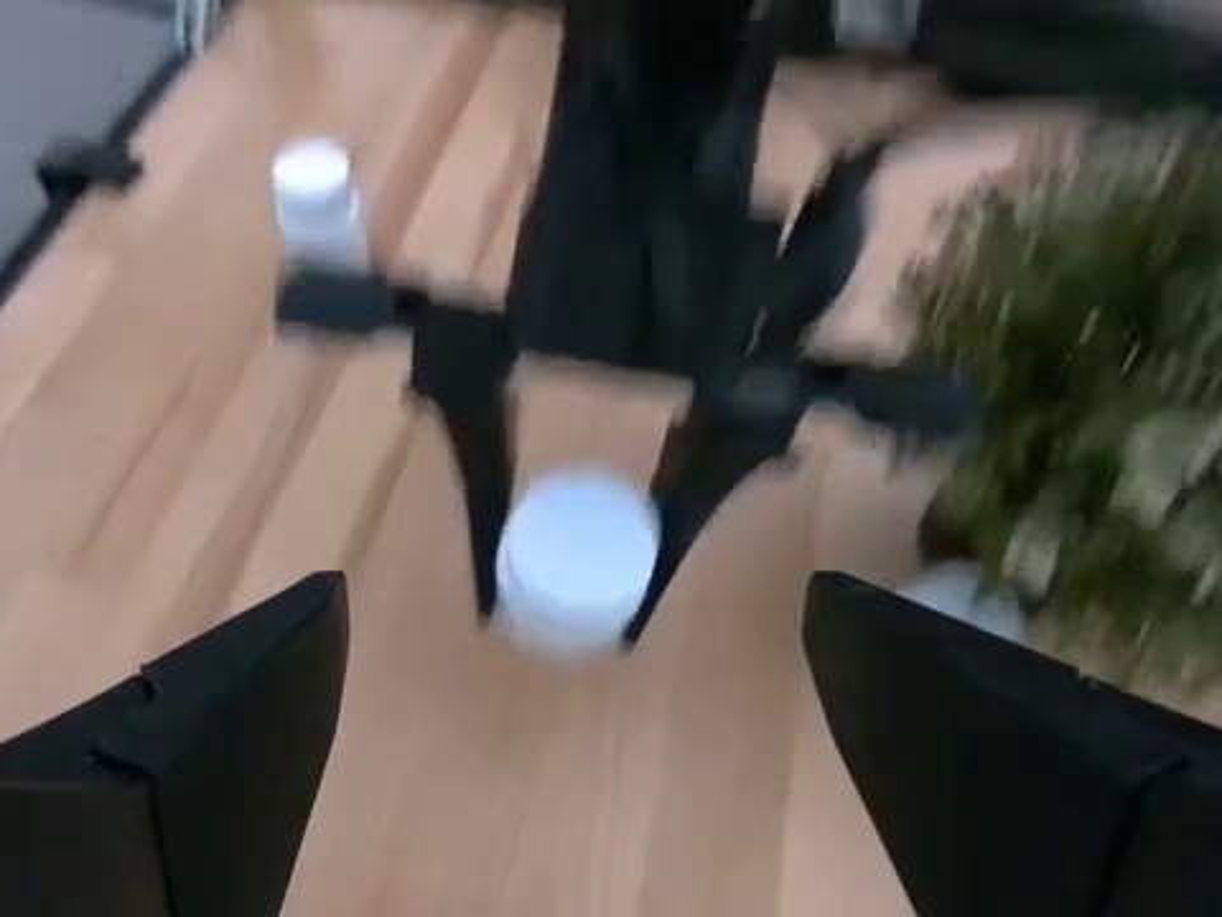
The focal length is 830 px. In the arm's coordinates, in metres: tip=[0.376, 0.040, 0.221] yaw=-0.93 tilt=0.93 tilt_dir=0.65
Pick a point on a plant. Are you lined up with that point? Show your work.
Plant: pixel (1103, 296)
Where the gripper would land if lowered straight down: (526, 854)
Offset right in the picture: about 0.146 m
Offset up in the picture: about 0.109 m
Picture right, in the arm's axes = (cos(yaw), sin(yaw)) = (cos(-0.93), sin(-0.93)) = (0.598, -0.802)
Picture up, in the arm's axes = (-sin(yaw), cos(yaw)) = (0.802, 0.598)
Move = offset right * picture right + offset up * picture up = 0.146 * (0.598, -0.802) + 0.109 * (0.802, 0.598) = (0.175, -0.052) m
Goal = tip + move = (0.376, 0.040) + (0.175, -0.052) = (0.551, -0.012) m
Length of the move = sqrt(0.175^2 + (-0.052)^2) = 0.183 m
Lined up (within 0.02 m)? 0.183 >= 0.02, so no
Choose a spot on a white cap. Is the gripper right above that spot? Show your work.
White cap: pixel (576, 556)
Where the gripper would land if lowered straight down: (526, 854)
Offset right in the picture: about 0.009 m
Offset up in the picture: about 0.046 m
Picture right, in the arm's axes = (cos(yaw), sin(yaw)) = (cos(-0.93), sin(-0.93)) = (0.598, -0.802)
Picture up, in the arm's axes = (-sin(yaw), cos(yaw)) = (0.802, 0.598)
Move = offset right * picture right + offset up * picture up = 0.009 * (0.598, -0.802) + 0.046 * (0.802, 0.598) = (0.042, 0.020) m
Goal = tip + move = (0.376, 0.040) + (0.042, 0.020) = (0.418, 0.060) m
Length of the move = sqrt(0.042^2 + 0.020^2) = 0.047 m
Lined up (within 0.02 m)? 0.047 >= 0.02, so no
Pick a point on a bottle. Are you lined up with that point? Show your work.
Bottle: pixel (316, 202)
Where the gripper would land if lowered straight down: (526, 854)
Offset right in the picture: about -0.092 m
Offset up in the picture: about 0.257 m
Picture right, in the arm's axes = (cos(yaw), sin(yaw)) = (cos(-0.93), sin(-0.93)) = (0.598, -0.802)
Picture up, in the arm's axes = (-sin(yaw), cos(yaw)) = (0.802, 0.598)
Move = offset right * picture right + offset up * picture up = -0.092 * (0.598, -0.802) + 0.257 * (0.802, 0.598) = (0.151, 0.227) m
Goal = tip + move = (0.376, 0.040) + (0.151, 0.227) = (0.527, 0.267) m
Length of the move = sqrt(0.151^2 + 0.227^2) = 0.273 m
Lined up (within 0.02 m)? 0.273 >= 0.02, so no
